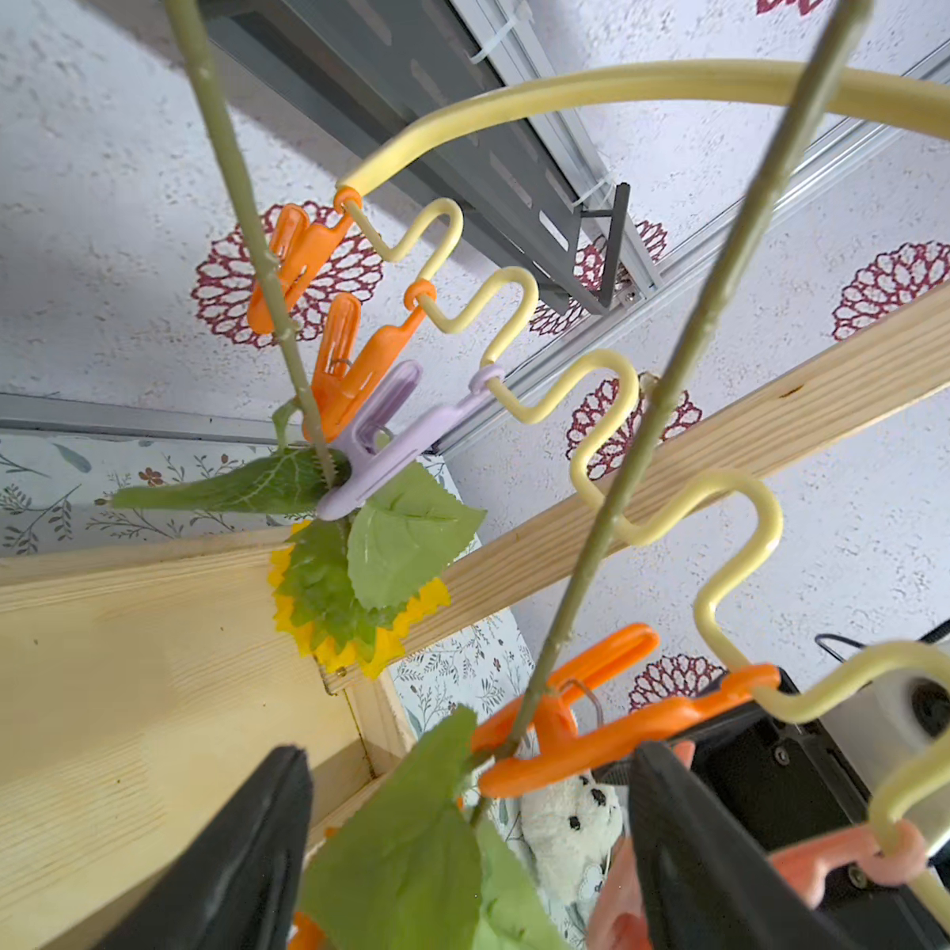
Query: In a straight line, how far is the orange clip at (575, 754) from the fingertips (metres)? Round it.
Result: 0.03 metres
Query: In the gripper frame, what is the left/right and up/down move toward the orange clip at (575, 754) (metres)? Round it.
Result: 0.02 metres to the right / 0.02 metres down
